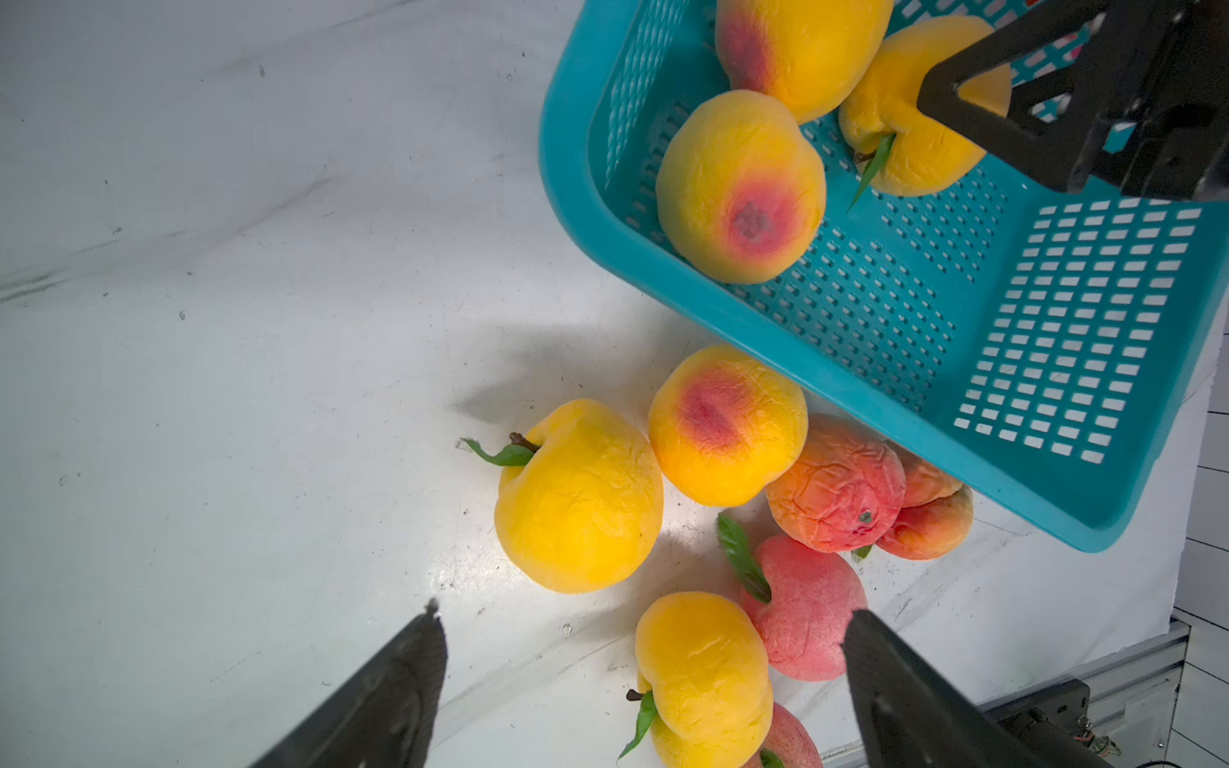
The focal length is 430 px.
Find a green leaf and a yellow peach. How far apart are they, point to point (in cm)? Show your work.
Green leaf: at (877, 164), depth ~ 23.7 cm
Yellow peach: at (795, 49), depth ~ 18.4 cm
Difference in the image plane ~ 6.8 cm
Depth difference = 23.7 - 18.4 = 5.3 cm
Total distance = sqrt(difference in the image plane**2 + depth difference**2) = sqrt(6.8**2 + 5.3**2) = 8.6 cm
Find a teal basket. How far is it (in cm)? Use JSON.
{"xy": [996, 315], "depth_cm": 30.7}
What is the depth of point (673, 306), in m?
0.14
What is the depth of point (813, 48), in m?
0.18
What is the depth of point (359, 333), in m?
0.20
